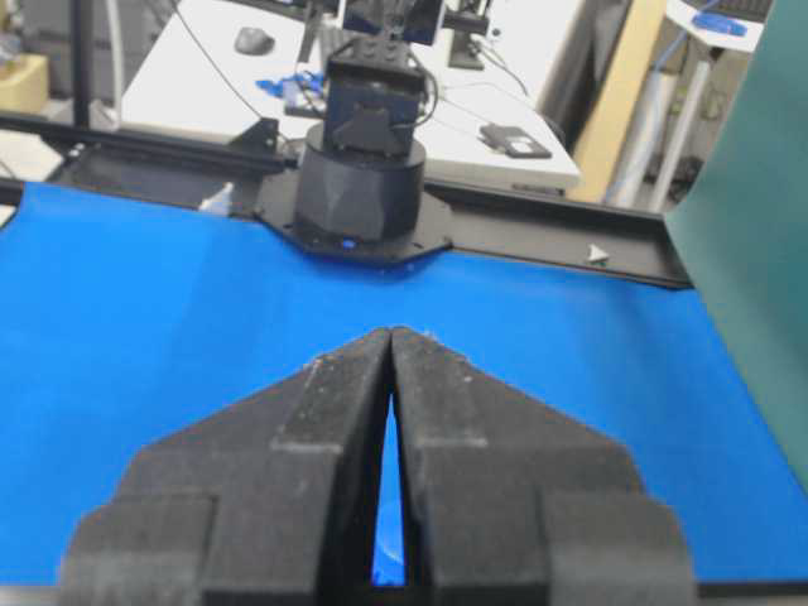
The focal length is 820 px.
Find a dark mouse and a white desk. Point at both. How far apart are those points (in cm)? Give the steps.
Dark mouse: at (255, 39), depth ≈ 141.0 cm
White desk: at (226, 76), depth ≈ 127.0 cm
Difference in the image plane ≈ 10.6 cm
Depth difference = 141.0 - 127.0 = 14.0 cm
Distance = √(difference in the image plane² + depth difference²) = √(10.6² + 14.0²) = 17.6 cm
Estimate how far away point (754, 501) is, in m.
0.566
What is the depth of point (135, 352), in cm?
61.1
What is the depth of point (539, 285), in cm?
79.9
